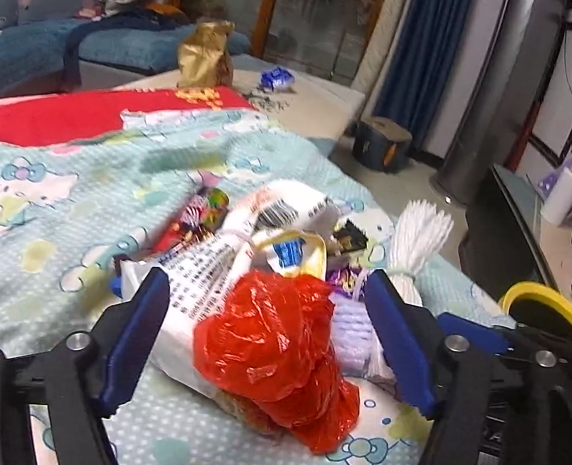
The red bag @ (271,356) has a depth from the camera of 11.3 centimetres.
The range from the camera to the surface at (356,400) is 19.9 centimetres.
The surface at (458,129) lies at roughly 175.7 centimetres from the camera.
